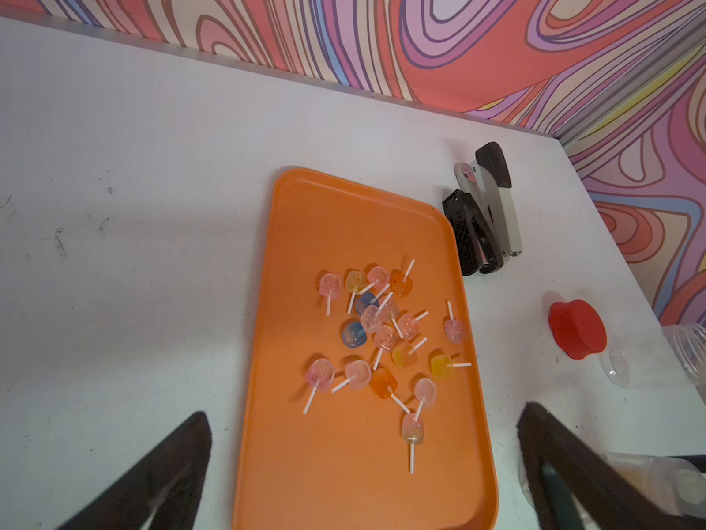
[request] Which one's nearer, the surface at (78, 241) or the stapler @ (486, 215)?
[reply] surface at (78, 241)
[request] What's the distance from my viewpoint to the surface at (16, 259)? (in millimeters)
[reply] 202
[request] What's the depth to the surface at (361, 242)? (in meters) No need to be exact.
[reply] 0.32
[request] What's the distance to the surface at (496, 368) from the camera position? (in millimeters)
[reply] 338
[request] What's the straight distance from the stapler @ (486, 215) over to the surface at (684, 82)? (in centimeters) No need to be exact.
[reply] 50
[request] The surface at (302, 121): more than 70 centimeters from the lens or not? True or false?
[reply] False.
